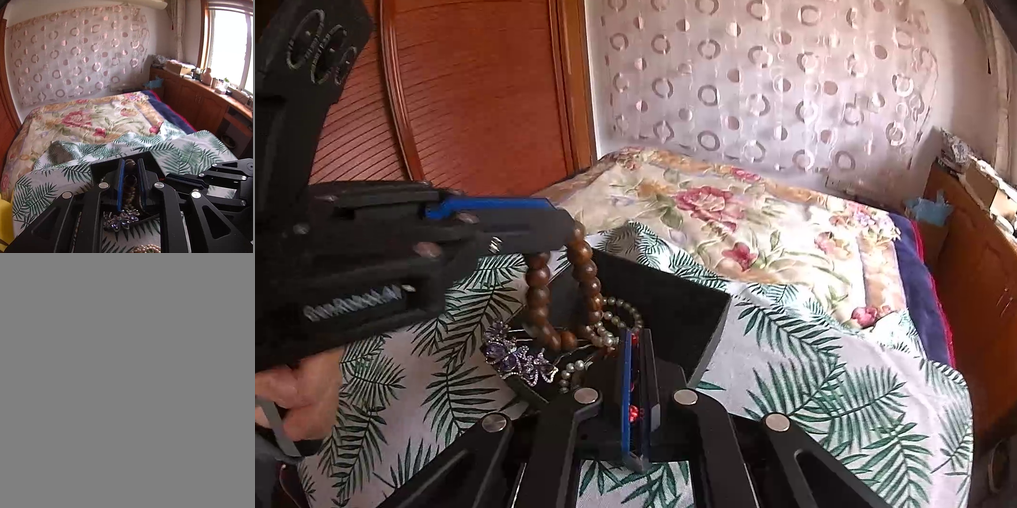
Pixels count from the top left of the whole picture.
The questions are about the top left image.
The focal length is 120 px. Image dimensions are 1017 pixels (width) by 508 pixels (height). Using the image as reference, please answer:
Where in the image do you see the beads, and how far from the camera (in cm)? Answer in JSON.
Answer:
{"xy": [130, 180], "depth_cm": 11.7}

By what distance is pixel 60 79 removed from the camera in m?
1.537

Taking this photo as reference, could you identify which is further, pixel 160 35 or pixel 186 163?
pixel 160 35

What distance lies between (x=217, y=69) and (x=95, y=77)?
1911 millimetres

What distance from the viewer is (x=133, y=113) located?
1024 mm

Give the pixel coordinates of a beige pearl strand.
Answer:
[147,248]

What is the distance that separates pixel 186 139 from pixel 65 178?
0.371 meters

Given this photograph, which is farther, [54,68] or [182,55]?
[182,55]

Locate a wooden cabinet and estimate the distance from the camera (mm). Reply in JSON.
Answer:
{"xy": [199, 101], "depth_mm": 1233}

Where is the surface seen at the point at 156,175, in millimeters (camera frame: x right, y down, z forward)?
(24, 40, 90)

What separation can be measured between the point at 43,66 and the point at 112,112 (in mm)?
1380

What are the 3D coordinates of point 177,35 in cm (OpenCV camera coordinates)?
(82.0, -153.0, 141.1)

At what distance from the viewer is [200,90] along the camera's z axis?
1.183 m

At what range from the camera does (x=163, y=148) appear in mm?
324

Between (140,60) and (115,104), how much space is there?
118.3cm

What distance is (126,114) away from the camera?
1.016 m

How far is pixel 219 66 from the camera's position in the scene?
1197 mm

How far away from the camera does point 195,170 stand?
0.850ft

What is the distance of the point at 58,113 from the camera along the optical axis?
3.333ft

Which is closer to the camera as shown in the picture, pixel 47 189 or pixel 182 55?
pixel 47 189
